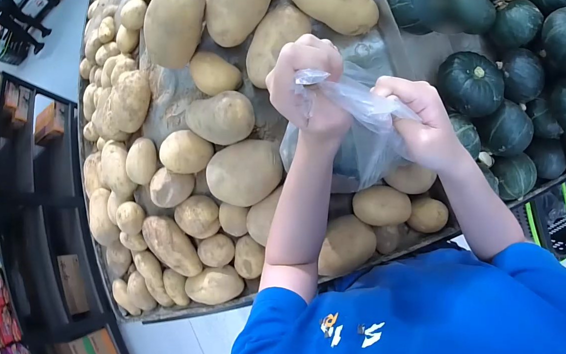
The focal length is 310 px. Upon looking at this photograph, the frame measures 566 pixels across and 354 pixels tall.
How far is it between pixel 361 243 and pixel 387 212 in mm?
61

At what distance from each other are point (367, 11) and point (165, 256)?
51.2cm

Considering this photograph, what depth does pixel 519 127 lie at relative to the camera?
34.6 cm

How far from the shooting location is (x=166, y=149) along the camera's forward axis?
17.99 inches

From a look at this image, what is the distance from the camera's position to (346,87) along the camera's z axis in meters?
0.189

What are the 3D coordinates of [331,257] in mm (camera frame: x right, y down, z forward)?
(70, 122, 451)

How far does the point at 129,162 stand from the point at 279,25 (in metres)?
0.337

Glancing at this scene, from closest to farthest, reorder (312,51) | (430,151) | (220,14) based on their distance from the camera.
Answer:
(312,51), (430,151), (220,14)

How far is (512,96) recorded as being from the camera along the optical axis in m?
0.359

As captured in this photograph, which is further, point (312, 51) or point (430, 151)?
point (430, 151)

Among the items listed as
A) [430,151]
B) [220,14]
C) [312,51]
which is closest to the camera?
[312,51]

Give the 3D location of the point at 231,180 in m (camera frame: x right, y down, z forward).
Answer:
(-0.074, 0.005, 0.431)

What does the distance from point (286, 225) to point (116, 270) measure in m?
0.573

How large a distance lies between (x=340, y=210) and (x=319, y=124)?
1.046ft

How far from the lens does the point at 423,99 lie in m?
0.202

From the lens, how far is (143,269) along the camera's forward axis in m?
0.573

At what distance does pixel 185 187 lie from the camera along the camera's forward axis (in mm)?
513

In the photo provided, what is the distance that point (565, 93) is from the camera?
0.286m

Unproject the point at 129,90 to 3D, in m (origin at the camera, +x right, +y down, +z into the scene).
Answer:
(-0.271, -0.140, 0.468)

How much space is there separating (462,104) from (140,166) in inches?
20.10

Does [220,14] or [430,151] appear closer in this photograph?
[430,151]

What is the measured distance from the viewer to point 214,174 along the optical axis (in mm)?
444
